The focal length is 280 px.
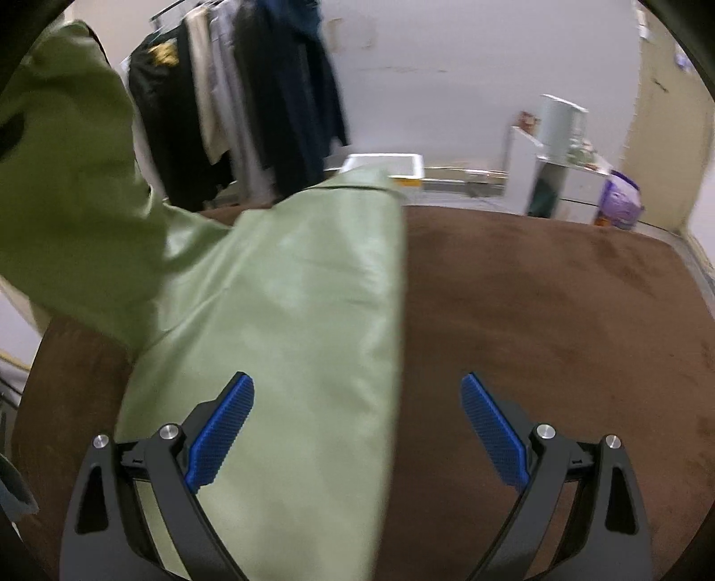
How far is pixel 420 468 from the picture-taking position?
189mm

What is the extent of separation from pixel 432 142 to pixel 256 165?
77.9 cm

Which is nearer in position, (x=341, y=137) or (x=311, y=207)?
(x=311, y=207)

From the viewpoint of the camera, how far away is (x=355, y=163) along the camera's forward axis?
1046 mm

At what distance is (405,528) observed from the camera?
15.8cm

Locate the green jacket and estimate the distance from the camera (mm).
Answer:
(286,313), 281 mm

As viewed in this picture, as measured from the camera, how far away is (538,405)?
0.663 feet

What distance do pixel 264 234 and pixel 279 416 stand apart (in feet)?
0.780

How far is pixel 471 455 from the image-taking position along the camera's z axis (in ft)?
0.617

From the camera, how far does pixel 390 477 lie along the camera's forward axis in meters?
0.187

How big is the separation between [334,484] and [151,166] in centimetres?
113.6

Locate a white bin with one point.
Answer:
[384, 166]

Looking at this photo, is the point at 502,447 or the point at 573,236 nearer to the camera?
the point at 502,447

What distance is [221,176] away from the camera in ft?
2.554

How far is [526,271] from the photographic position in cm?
30.2

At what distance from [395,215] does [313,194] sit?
0.396 feet

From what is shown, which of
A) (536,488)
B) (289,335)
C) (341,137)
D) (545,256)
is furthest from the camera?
(341,137)

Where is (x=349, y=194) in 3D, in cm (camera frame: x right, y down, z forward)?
(-0.9, -13.7, 35.3)

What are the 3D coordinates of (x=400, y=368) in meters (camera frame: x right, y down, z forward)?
(0.040, 0.066, 0.245)
